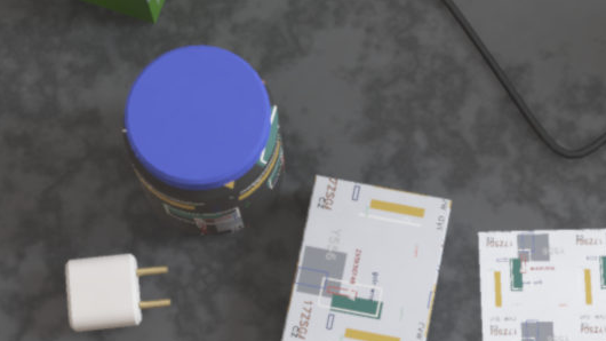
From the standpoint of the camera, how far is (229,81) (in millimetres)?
985

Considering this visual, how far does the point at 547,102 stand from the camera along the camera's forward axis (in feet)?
3.554

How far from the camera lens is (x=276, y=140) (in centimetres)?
99.6

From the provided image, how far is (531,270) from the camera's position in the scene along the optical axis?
105.6cm

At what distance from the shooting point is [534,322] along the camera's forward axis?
1048 millimetres

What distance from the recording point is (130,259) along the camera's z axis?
1.047m
